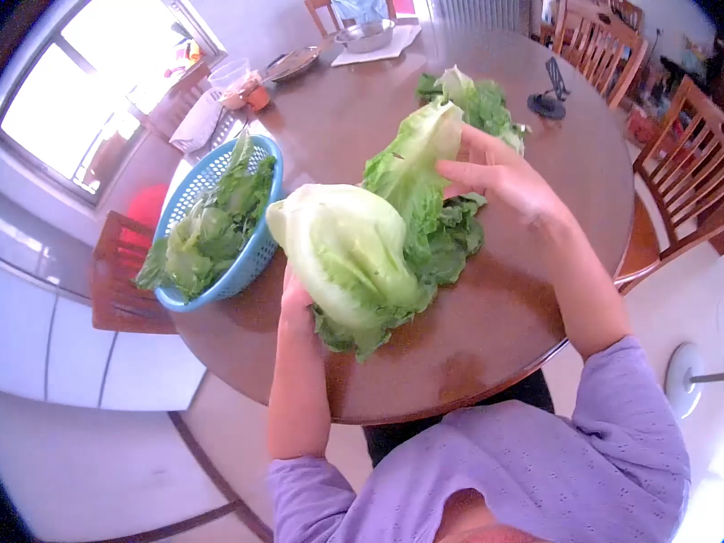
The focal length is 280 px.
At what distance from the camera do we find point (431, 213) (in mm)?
259

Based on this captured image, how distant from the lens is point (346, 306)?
7.39 inches

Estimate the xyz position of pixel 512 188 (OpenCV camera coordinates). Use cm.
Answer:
(12.5, -7.2, 20.3)

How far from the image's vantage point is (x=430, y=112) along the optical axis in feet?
0.707

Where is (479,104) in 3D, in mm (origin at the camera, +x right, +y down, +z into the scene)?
(184, -274, 358)

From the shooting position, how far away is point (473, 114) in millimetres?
358

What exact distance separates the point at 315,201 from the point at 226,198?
301mm

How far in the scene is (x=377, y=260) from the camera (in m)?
0.169

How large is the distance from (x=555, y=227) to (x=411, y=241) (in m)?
0.139

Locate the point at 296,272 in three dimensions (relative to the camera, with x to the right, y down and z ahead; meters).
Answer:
(-0.039, 0.000, 0.162)

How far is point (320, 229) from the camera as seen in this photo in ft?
0.515

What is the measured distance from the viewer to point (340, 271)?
16.9cm

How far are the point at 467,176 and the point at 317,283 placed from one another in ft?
0.512

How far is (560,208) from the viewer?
0.202 m

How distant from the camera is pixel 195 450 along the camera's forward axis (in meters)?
1.152
